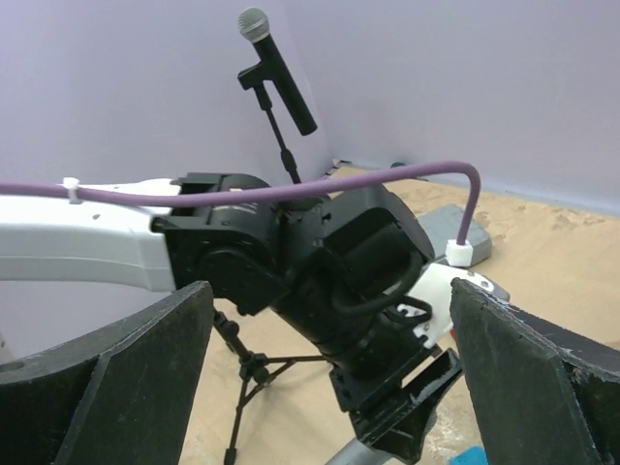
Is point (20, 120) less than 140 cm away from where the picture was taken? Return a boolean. True
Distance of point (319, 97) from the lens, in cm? Approximately 98.0 cm
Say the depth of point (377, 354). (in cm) Approximately 31.3 cm
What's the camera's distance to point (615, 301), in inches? Approximately 20.3 in
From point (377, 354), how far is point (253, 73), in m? Approximately 0.571 m
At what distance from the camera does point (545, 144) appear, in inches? Approximately 26.2 in
